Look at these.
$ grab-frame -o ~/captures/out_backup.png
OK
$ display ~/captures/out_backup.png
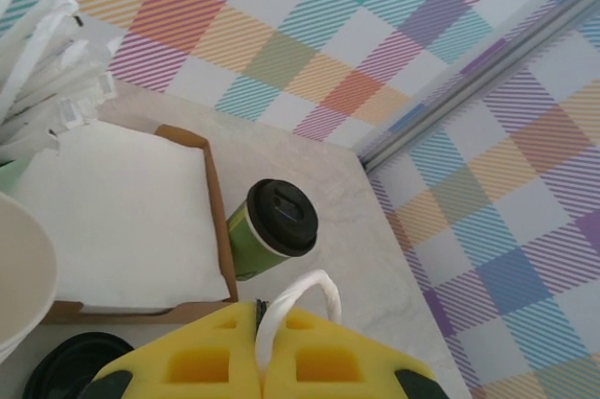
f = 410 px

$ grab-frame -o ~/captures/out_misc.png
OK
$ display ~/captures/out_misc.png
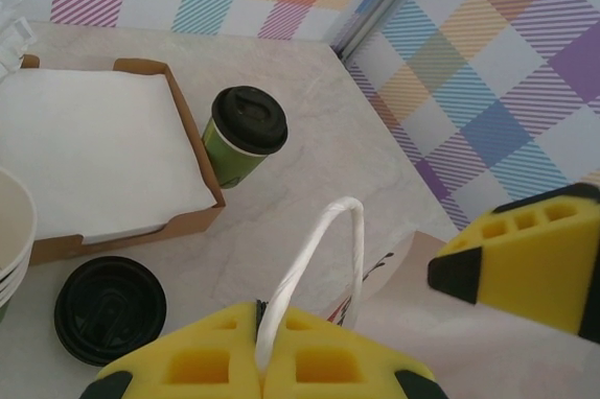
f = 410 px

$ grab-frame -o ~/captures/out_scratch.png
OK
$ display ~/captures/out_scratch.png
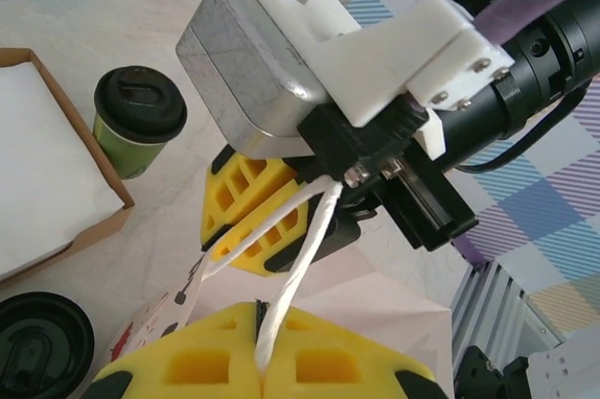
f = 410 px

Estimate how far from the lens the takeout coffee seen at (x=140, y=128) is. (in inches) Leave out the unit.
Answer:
14.7
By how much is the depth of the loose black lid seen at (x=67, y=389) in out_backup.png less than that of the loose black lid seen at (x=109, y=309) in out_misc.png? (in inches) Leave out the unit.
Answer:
2.2
